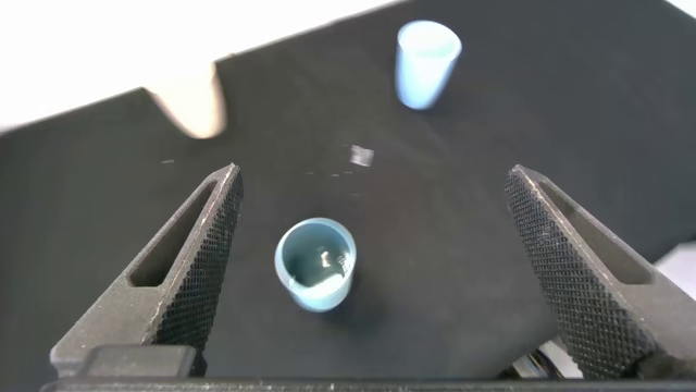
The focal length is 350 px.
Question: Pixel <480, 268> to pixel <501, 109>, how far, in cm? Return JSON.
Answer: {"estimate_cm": 26.1}

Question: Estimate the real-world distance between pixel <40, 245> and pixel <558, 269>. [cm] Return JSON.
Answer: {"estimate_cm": 55.3}

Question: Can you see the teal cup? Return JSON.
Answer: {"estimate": true}

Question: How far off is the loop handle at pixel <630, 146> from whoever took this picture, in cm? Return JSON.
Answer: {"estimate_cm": null}

